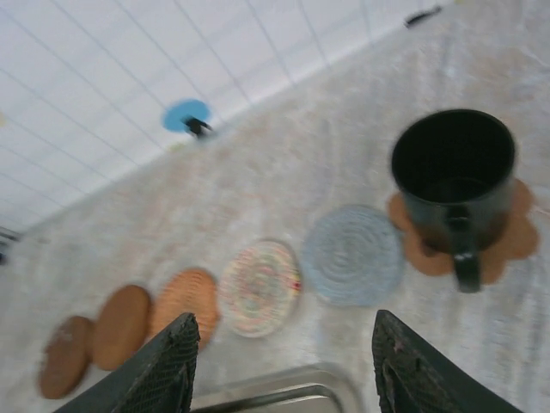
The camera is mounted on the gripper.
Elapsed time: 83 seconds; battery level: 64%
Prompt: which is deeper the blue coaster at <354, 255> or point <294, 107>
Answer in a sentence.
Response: Between the blue coaster at <354, 255> and point <294, 107>, the greater distance from the camera belongs to point <294, 107>.

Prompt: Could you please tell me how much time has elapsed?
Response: The elapsed time is 83 seconds.

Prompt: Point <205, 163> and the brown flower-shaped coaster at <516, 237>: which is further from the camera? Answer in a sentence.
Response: Measured from the camera, the farther of point <205, 163> and the brown flower-shaped coaster at <516, 237> is point <205, 163>.

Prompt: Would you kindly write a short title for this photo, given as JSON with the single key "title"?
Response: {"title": "Dark Mug and Coasters on a Countertop"}

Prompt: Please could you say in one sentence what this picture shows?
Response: The picture shows a gripper's view of a countertop with a dark mug and several flat, round coaster-like pieces in front of a white tiled wall.

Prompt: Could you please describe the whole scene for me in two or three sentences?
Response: A row of round, flat pieces that look like coasters lies on a mottled beige and grey countertop, beside a dark mug resting on a brown flower-shaped coaster. A white tiled wall runs along the back, and a metal-rimmed edge shows at the bottom. Two black ridged gripper fingers reach in from the bottom of the view.

